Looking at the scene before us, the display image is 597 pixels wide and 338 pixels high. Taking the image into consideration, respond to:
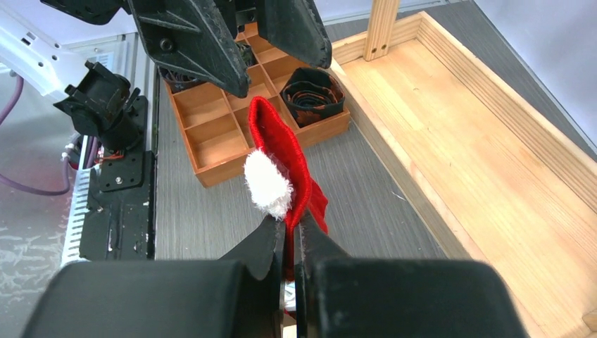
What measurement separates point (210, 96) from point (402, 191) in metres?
0.371

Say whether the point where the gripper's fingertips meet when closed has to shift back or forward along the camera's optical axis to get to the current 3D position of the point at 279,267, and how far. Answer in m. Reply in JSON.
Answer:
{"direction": "back", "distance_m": 0.071}

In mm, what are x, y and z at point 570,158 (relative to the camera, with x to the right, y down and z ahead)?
(395, -20, 432)

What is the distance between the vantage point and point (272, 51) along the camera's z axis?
630 millimetres

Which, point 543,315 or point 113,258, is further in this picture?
point 113,258

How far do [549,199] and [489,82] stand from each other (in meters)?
0.206

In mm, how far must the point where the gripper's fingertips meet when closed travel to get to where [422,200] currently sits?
326

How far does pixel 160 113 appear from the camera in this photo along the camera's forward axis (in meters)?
0.575

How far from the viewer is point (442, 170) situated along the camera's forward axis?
0.476 m

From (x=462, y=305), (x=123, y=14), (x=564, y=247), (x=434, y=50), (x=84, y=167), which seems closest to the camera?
(x=462, y=305)

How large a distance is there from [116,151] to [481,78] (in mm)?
635

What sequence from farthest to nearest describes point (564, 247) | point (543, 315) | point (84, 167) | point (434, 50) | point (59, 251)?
point (434, 50) → point (84, 167) → point (59, 251) → point (564, 247) → point (543, 315)

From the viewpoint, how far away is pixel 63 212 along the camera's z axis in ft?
1.576

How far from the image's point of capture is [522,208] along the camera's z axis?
17.23 inches

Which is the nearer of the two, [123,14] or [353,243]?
[353,243]

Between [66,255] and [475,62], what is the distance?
0.725 m

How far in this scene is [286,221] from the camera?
114 millimetres

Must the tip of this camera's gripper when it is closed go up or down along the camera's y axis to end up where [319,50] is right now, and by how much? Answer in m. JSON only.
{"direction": "up", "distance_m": 0.081}

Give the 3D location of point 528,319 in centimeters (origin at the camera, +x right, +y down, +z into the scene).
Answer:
(25.6, 16.0, 33.0)

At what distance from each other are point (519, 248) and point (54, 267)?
2.158 ft

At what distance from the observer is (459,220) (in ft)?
1.430

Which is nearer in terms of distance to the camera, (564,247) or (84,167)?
(564,247)

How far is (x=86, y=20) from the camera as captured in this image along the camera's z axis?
10.40 inches

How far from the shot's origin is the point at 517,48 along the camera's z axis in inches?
24.09

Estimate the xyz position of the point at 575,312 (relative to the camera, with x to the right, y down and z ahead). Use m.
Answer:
(0.344, 0.171, 0.371)

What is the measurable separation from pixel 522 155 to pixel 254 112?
1.710 feet

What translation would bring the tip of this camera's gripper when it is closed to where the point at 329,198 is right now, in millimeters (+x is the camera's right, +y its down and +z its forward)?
(56, 22, 320)
